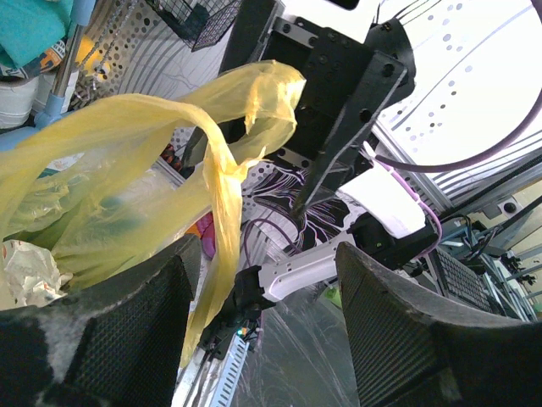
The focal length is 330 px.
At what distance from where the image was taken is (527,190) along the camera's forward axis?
2.399ft

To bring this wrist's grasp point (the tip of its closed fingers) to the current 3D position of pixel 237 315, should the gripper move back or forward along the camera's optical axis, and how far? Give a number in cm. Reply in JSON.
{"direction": "forward", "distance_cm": 50.3}

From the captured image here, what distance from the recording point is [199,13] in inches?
24.70

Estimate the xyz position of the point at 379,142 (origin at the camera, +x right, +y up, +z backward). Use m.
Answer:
(0.258, 0.158, -0.775)

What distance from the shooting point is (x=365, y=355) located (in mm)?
102

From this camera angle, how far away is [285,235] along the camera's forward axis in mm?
979

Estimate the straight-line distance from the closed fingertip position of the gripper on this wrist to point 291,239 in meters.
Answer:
0.843

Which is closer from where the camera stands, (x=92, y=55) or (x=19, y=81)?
(x=19, y=81)

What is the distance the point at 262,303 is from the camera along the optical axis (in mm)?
629

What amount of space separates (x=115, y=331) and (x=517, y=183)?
0.895 m

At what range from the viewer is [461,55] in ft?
2.114

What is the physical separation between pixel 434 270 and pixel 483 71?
0.443m

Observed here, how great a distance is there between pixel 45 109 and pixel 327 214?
677 mm

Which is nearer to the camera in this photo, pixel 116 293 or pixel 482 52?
pixel 116 293

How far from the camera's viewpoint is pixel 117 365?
72 mm

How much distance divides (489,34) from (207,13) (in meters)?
0.549

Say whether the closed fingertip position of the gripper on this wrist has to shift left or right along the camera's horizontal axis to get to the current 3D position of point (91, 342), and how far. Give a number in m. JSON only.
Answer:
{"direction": "left", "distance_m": 0.032}

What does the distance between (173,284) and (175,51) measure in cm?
80.8

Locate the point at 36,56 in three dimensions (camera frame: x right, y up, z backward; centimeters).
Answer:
(-31.7, 20.7, -44.0)

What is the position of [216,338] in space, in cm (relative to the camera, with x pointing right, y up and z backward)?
(-10.8, -25.7, -65.2)

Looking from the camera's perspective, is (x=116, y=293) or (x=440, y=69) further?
(x=440, y=69)

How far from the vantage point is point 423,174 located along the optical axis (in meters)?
0.788

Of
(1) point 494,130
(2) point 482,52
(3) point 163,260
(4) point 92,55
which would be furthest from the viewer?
(4) point 92,55

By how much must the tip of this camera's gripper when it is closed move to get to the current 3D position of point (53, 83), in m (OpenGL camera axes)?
(-0.357, 0.223, -0.388)

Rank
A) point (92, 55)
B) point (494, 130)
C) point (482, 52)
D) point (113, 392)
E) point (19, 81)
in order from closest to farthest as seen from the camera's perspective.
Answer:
point (113, 392) → point (19, 81) → point (482, 52) → point (494, 130) → point (92, 55)

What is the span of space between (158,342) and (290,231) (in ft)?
2.892

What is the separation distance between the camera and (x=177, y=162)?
2.989 ft
